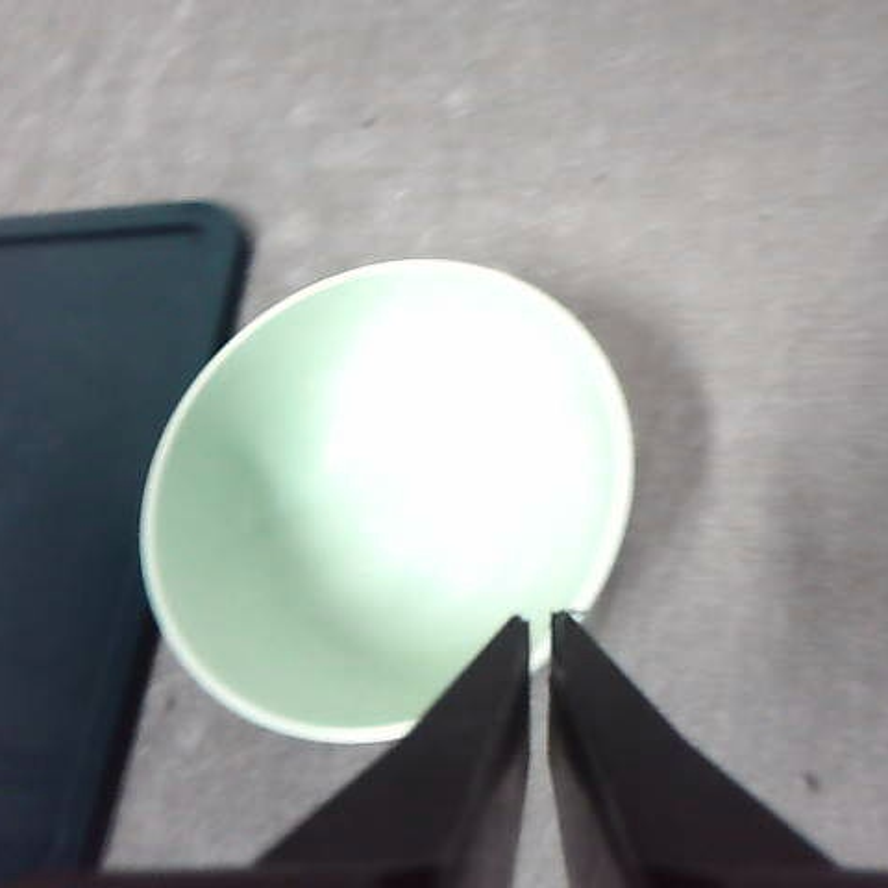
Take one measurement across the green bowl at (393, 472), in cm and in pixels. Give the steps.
Real size ≈ 13.7 cm
Edge pixels: (156, 611), (615, 379)
Size in the image = √((615 - 156)² + (611 - 379)²) = 514 px
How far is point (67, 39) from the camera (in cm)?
42.2
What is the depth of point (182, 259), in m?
0.340
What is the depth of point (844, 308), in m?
0.277
